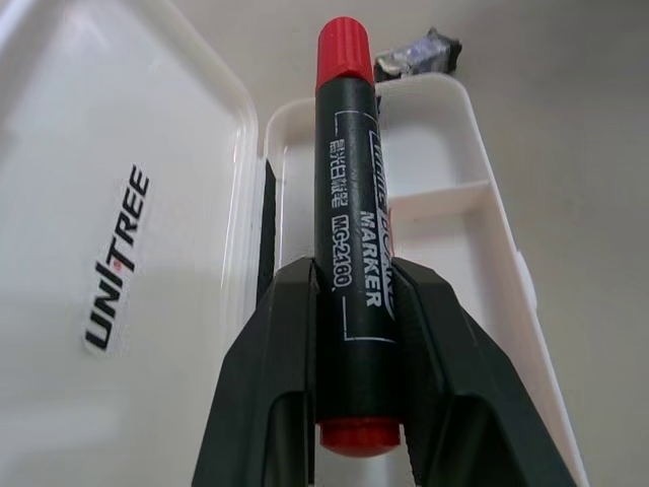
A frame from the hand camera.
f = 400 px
the surface at (507, 376) or the red marker nearer camera = The surface at (507, 376).
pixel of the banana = Can't see any banana.
depth at the surface at (151, 203) = 124 mm.
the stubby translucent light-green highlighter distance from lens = No stubby translucent light-green highlighter in this image.
